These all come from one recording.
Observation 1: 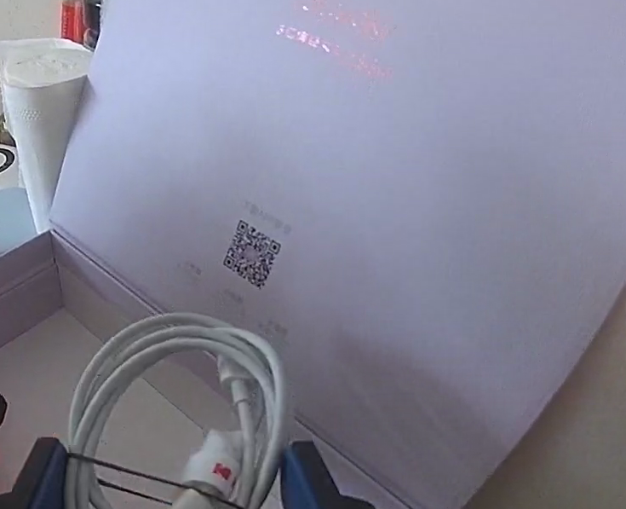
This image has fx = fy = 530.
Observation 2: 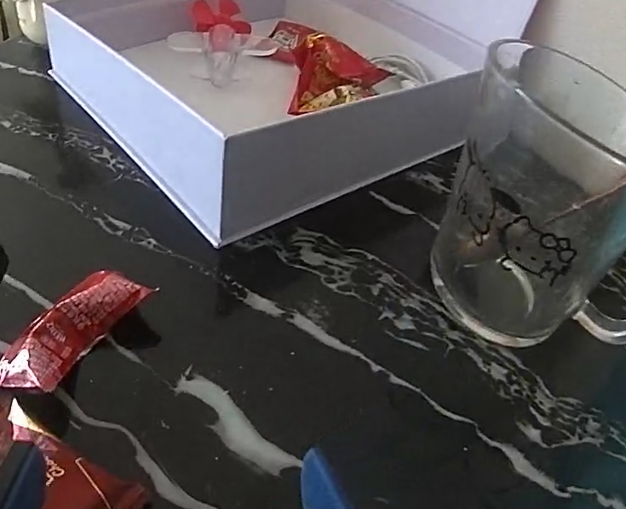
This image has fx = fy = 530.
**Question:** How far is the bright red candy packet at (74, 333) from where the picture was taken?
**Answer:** roughly 182 mm

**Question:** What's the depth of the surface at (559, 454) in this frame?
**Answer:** roughly 195 mm

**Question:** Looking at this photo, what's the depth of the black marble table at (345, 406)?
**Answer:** roughly 193 mm

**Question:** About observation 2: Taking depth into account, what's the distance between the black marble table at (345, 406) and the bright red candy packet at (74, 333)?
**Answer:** roughly 107 mm

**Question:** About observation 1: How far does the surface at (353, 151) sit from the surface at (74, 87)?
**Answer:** roughly 134 mm

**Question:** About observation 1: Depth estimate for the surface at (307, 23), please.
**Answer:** roughly 166 mm

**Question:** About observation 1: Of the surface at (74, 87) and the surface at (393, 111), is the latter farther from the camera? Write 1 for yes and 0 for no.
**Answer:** 0

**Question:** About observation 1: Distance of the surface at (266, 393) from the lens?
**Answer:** roughly 129 mm

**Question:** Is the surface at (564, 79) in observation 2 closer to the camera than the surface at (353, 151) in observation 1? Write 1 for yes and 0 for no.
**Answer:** 0

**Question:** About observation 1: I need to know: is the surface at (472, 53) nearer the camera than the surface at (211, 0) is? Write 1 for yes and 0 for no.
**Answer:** 1

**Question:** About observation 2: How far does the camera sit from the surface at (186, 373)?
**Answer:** roughly 189 mm

